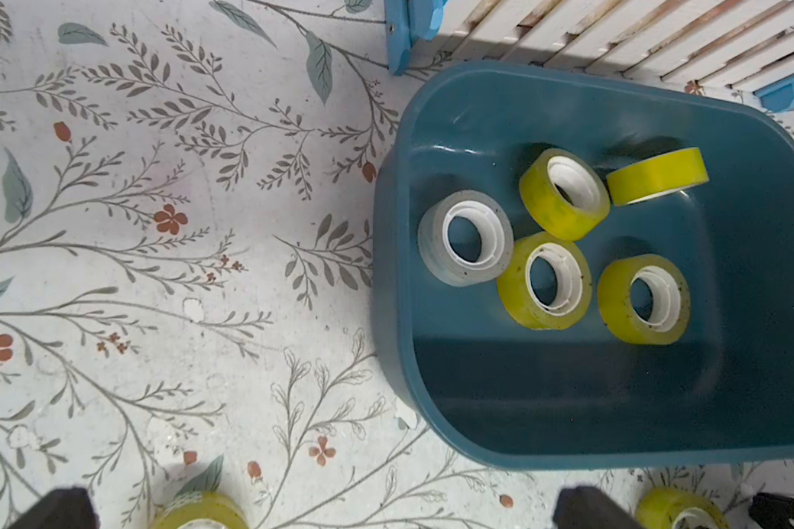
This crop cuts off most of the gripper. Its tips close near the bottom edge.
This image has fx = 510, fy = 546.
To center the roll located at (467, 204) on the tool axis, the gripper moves 0.07 m to the right and 0.03 m down.
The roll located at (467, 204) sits 0.20 m from the gripper's fingertips.
